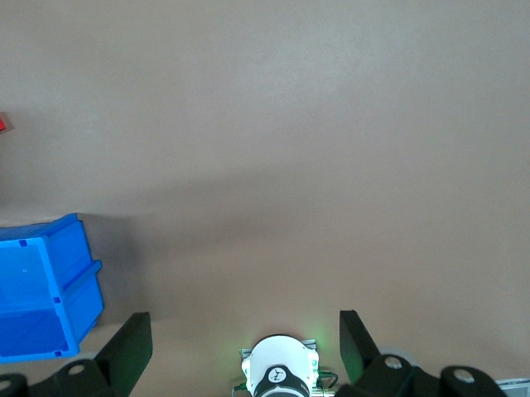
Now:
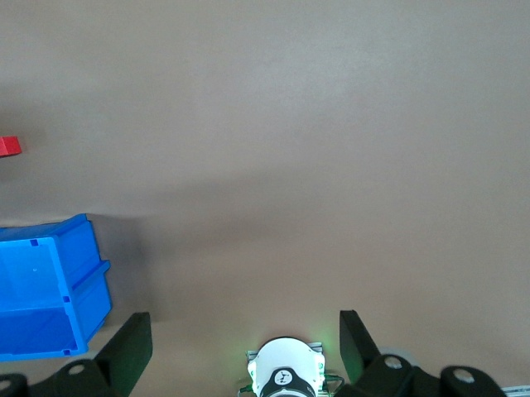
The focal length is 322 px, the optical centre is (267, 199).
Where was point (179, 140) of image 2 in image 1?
[170, 138]
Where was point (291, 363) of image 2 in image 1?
[284, 360]
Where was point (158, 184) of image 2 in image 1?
[150, 183]
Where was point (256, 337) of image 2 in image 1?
[250, 335]
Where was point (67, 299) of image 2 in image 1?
[58, 300]
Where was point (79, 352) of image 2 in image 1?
[71, 353]
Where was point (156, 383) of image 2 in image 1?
[149, 383]
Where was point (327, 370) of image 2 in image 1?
[321, 367]
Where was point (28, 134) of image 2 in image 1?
[16, 133]
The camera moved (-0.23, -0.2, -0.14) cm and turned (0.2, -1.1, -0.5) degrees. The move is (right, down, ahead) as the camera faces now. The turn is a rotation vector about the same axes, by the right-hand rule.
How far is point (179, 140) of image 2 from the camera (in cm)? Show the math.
In image 1: (170, 138)
Lens distortion: small
With the camera's turn undone = (170, 138) rotated by (-0.2, 1.1, 0.5) degrees = (177, 139)
Disparity in x = 177 − 179 = -2 px, too small to triangulate
Depth by eye ≈ 66.2 cm
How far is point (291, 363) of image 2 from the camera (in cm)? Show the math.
In image 1: (284, 360)
Lens distortion: small
With the camera's turn undone = (284, 360) rotated by (-0.2, 1.1, 0.5) degrees = (289, 362)
Disparity in x = 289 − 291 = -2 px, too small to triangulate
Depth by eye ≈ 70.6 cm
